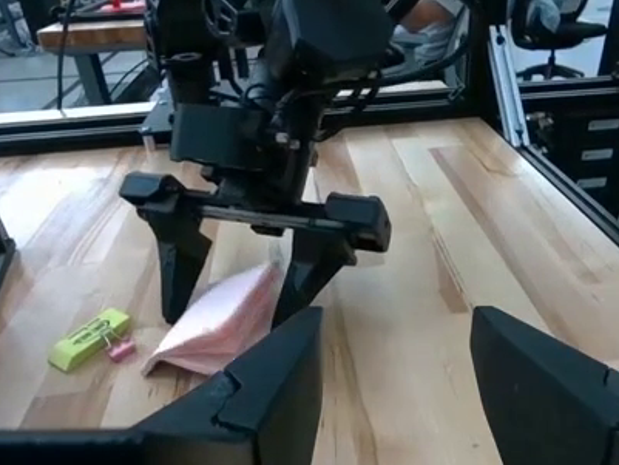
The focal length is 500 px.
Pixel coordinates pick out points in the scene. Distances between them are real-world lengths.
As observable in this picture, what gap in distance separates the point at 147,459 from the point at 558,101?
69.9 centimetres

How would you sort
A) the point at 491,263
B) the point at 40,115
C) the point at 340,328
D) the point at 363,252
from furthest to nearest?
the point at 40,115
the point at 363,252
the point at 491,263
the point at 340,328

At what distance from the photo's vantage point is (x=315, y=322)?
0.319 feet

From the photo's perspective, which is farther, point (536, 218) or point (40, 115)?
point (40, 115)

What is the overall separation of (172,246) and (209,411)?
0.891 ft

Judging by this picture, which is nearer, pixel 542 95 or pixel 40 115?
pixel 542 95

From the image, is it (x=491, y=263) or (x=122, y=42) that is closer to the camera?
(x=491, y=263)

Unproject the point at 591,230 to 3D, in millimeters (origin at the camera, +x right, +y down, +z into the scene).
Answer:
(232, -1, 389)

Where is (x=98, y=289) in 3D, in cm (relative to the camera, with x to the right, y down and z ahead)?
(-15.5, 4.3, 38.5)

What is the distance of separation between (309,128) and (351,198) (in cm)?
5.3

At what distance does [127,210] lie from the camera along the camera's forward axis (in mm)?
491

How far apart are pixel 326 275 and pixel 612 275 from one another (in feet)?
0.683

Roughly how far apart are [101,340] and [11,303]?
9.9 cm

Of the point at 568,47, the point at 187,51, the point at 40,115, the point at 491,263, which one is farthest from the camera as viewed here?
the point at 568,47

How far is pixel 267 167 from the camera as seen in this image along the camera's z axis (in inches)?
11.52

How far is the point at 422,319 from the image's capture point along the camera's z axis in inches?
12.64

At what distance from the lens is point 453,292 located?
34.1 centimetres

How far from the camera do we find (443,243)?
39.6 cm

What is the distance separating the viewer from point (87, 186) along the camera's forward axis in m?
0.549

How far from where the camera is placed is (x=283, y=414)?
0.227 ft

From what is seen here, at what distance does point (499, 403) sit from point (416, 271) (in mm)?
283

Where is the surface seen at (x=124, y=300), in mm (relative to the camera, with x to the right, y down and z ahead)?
(-131, 49, 371)

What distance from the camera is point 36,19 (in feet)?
16.695
